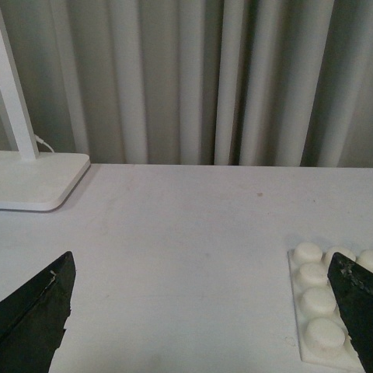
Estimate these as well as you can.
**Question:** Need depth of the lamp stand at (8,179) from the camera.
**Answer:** 17.7 in

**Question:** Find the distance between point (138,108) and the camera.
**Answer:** 20.7 in

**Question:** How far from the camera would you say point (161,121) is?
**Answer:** 22.1 in

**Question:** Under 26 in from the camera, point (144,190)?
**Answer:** Yes

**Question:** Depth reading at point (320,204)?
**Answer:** 17.1 in

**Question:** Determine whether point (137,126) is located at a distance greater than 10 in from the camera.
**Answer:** Yes

